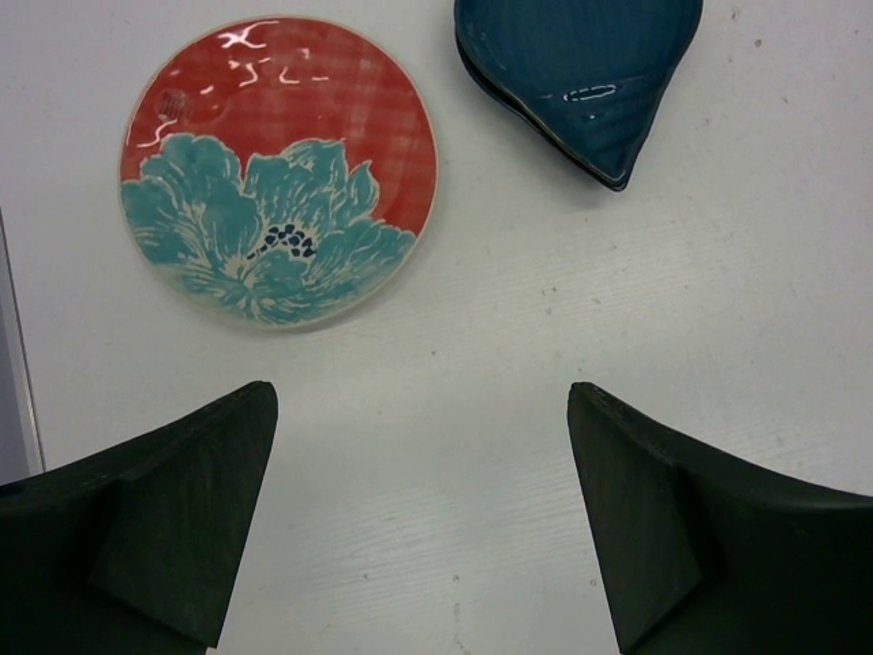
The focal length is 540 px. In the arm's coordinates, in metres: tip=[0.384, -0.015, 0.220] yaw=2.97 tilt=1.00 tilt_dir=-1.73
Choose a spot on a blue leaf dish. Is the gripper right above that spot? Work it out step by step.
Blue leaf dish: at (583, 67)
Going straight down, the gripper lands at: (438, 394)
Gap right in the picture ≈ 0.095 m
Gap up in the picture ≈ 0.210 m
Picture right, in the arm's axes = (cos(yaw), sin(yaw)) = (cos(2.97), sin(2.97)) = (-0.985, 0.171)
Picture up, in the arm's axes = (-sin(yaw), cos(yaw)) = (-0.171, -0.985)
Move = gap right * picture right + gap up * picture up = 0.095 * (-0.985, 0.171) + 0.210 * (-0.171, -0.985) = (-0.129, -0.191) m
New position = tip + move = (0.384, -0.015) + (-0.129, -0.191) = (0.255, -0.206) m
Length of the move = sqrt((-0.129)^2 + (-0.191)^2) = 0.230 m
Lined up (within 0.02 m)? 0.230 >= 0.02, so no
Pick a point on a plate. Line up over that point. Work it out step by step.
Plate: at (280, 149)
Going straight down, the gripper lands at: (438, 394)
Gap right in the picture ≈ -0.109 m
Gap up in the picture ≈ 0.169 m
Picture right, in the arm's axes = (cos(yaw), sin(yaw)) = (cos(2.97), sin(2.97)) = (-0.985, 0.171)
Picture up, in the arm's axes = (-sin(yaw), cos(yaw)) = (-0.171, -0.985)
Move = gap right * picture right + gap up * picture up = -0.109 * (-0.985, 0.171) + 0.169 * (-0.171, -0.985) = (0.078, -0.185) m
New position = tip + move = (0.384, -0.015) + (0.078, -0.185) = (0.462, -0.200) m
Length of the move = sqrt(0.078^2 + (-0.185)^2) = 0.201 m
Already lined up (within 0.02 m)? 0.201 >= 0.02, so no
